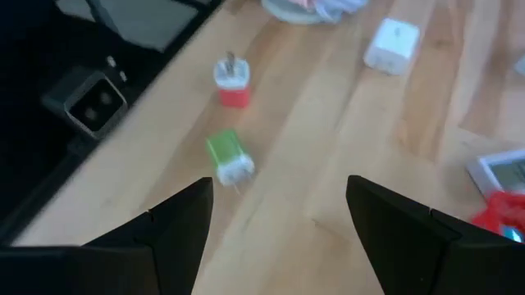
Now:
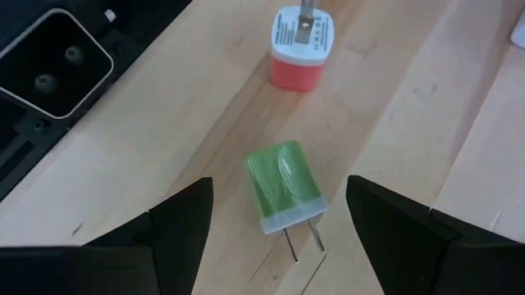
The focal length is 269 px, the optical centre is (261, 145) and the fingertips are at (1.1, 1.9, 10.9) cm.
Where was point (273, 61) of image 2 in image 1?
[219, 90]
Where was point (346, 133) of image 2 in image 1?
[269, 127]
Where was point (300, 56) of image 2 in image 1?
[232, 85]
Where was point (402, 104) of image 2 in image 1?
[301, 108]
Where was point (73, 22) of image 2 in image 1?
[107, 82]
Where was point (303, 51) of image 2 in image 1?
[233, 82]
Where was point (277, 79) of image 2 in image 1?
[224, 101]
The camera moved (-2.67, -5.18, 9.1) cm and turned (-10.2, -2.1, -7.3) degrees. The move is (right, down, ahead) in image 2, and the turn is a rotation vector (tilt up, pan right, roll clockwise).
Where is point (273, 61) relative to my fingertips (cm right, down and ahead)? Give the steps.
Match in image 1: (219, 90)
Lens distortion: small
With the camera's turn undone = (219, 90) rotated by (10.2, 2.1, 7.3) degrees = (238, 34)
Shift in x = 238 - 273 = -35 px
Pixels from centre = 238 - 261 = -23 px
Depth = (focal length * move right - pixels from centre * move ahead) / shift = (269 * (-2.67) - (-23) * 9.1) / (-35) = (-718.23 - (-209.3)) / (-35) = -508.93 / (-35) = 14.5 cm
Right of the camera = (x - centre x) * depth / focal length = (273 - 261) * 14.5 / 269 = 0.6 cm
Down from the camera = (y - centre y) * depth / focal length = (61 - 145) * 14.5 / 269 = -4.5 cm
From the fingertips = (right, down, depth) - fingertips = (0.6, -4.5, 14.5) - (1.1, 1.9, 10.9) = (-0.5, -6.4, 3.6) cm
Would closing now pinch that exact spot? no
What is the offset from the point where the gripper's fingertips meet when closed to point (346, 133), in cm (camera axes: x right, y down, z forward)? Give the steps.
Match in image 1: (269, 127)
Lens distortion: small
With the camera's turn undone = (269, 127) rotated by (10.2, 2.1, 7.3) degrees = (285, 80)
Shift in x = 285 - 346 = -61 px
Pixels from centre = 285 - 261 = 24 px
Depth = (focal length * move right - pixels from centre * move ahead) / shift = (269 * (-2.67) - 24 * 9.1) / (-61) = (-718.23 - 218.4) / (-61) = -936.63 / (-61) = 15.4 cm
Right of the camera = (x - centre x) * depth / focal length = (346 - 261) * 15.4 / 269 = 4.9 cm
Down from the camera = (y - centre y) * depth / focal length = (133 - 145) * 15.4 / 269 = -0.7 cm
From the fingertips = (right, down, depth) - fingertips = (4.9, -0.7, 15.4) - (1.1, 1.9, 10.9) = (3.8, -2.6, 4.5) cm
Would closing now pinch that exact spot? no
